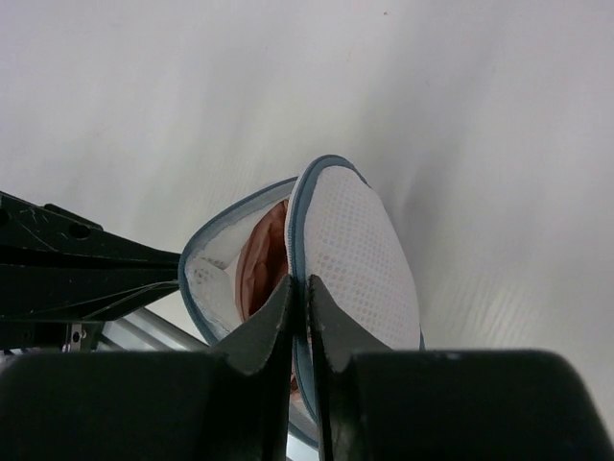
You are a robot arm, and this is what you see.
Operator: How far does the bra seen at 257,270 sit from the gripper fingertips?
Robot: ~0.061 m.
